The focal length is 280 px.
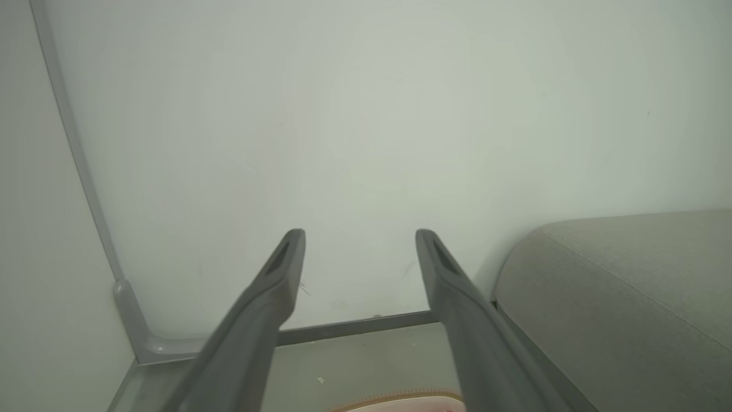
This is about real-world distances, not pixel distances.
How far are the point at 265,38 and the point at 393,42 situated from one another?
217 millimetres

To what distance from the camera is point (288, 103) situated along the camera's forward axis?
49.7cm

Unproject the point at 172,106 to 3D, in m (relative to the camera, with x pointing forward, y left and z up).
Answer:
(0.456, 0.324, 0.155)

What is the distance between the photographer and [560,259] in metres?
0.577

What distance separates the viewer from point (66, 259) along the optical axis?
0.397 meters

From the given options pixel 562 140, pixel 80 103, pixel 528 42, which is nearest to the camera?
pixel 80 103

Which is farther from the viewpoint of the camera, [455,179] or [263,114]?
[455,179]

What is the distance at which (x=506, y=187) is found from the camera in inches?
26.55

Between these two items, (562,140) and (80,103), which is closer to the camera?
(80,103)

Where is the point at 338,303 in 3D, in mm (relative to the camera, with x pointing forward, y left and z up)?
(703, 72, -260)

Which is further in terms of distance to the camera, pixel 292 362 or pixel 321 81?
pixel 292 362

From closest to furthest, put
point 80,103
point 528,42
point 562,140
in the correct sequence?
point 80,103, point 528,42, point 562,140

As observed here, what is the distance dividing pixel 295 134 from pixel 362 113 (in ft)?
0.432

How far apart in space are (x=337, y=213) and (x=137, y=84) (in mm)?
409

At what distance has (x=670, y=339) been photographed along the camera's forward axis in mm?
390

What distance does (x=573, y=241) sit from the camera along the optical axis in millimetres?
580

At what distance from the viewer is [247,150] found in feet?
1.678

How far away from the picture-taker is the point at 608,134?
2.214 ft

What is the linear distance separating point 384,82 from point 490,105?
236 mm

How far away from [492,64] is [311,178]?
1.384 ft

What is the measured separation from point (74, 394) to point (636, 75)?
124.0 cm

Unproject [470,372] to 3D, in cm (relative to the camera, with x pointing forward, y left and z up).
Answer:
(6.4, -2.4, -4.0)

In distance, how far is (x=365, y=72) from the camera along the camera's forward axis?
50.5cm
